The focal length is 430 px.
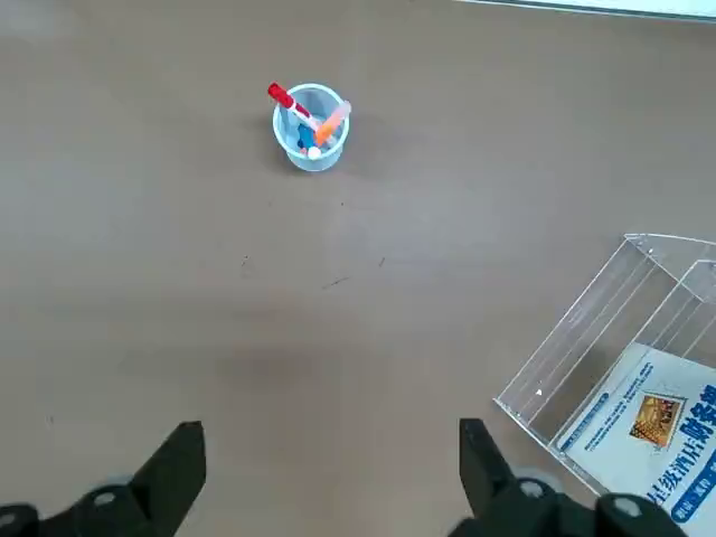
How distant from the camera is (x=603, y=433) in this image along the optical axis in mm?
510

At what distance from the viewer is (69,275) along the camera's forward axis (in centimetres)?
60.6

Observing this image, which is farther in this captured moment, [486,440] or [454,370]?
[454,370]

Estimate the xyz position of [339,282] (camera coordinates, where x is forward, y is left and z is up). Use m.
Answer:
(0.619, 0.028, -0.017)

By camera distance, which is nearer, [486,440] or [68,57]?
[486,440]

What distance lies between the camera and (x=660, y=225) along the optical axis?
630mm

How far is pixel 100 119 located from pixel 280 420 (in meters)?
0.494

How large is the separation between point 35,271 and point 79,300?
0.241 ft

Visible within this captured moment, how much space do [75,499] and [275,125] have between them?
601 millimetres

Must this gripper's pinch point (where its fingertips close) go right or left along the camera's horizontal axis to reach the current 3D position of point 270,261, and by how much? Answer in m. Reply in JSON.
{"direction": "left", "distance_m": 0.118}

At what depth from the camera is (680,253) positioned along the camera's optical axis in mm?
626

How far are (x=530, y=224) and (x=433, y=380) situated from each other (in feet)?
0.877

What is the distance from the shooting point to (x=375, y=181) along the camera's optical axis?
61.5 centimetres

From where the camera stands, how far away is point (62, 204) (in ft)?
1.972

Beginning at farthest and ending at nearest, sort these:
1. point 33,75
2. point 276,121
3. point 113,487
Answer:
1. point 33,75
2. point 276,121
3. point 113,487

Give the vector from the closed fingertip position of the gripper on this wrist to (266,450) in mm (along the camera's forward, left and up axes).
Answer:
(472, 126, -207)

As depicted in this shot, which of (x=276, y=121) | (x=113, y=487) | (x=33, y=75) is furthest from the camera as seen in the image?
(x=33, y=75)

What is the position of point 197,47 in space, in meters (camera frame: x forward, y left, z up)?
(0.598, 0.225, 0.310)

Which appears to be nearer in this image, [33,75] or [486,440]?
[486,440]

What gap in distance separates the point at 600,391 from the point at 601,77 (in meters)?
0.439

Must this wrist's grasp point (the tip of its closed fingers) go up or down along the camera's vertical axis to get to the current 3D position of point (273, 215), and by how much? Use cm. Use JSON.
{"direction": "up", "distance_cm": 13.2}

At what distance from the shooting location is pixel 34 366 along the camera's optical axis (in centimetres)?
61.0

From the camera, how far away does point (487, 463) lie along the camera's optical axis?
109 millimetres

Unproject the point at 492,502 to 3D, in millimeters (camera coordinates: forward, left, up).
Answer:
(97, -30, -53)

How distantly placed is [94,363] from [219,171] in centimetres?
32.6

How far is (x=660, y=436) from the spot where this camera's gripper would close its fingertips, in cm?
46.0

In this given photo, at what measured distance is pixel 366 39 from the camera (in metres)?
0.605
